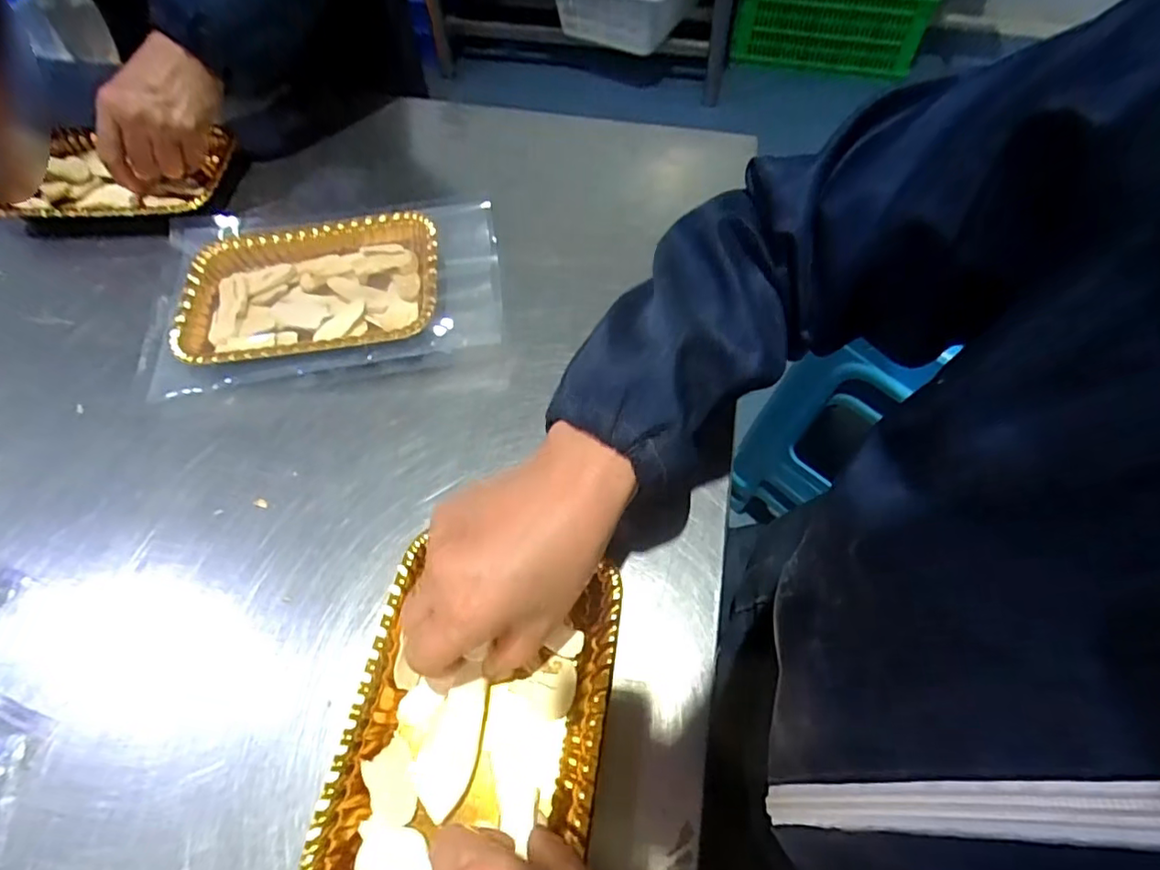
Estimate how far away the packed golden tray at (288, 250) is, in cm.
46.1
